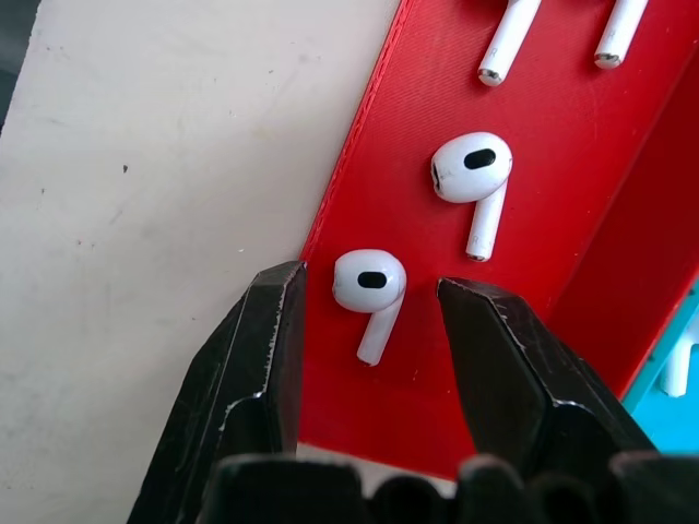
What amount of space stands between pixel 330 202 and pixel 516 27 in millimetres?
55

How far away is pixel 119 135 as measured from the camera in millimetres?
98

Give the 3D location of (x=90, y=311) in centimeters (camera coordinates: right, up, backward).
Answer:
(-6.3, -1.3, -10.7)

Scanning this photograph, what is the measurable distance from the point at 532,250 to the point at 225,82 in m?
0.085

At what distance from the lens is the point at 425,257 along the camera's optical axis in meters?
0.108

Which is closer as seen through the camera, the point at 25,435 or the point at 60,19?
the point at 60,19

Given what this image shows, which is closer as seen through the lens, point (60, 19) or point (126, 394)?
point (60, 19)

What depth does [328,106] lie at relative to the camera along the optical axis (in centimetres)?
10.1

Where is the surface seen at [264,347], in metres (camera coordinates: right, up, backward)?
(-0.012, -0.014, -0.067)

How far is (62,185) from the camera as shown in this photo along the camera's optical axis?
99 mm

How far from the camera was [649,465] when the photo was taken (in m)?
0.051

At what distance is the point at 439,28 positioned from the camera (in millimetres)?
96

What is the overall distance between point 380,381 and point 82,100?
9.7 centimetres

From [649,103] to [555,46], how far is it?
28 mm

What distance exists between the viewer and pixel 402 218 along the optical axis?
0.106m

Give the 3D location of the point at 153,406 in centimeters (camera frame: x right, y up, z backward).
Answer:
(-5.1, -3.9, -11.4)

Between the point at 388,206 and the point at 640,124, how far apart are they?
0.065m

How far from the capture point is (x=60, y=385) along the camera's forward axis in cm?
11.0

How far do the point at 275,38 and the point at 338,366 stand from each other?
80mm

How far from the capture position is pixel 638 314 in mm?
90
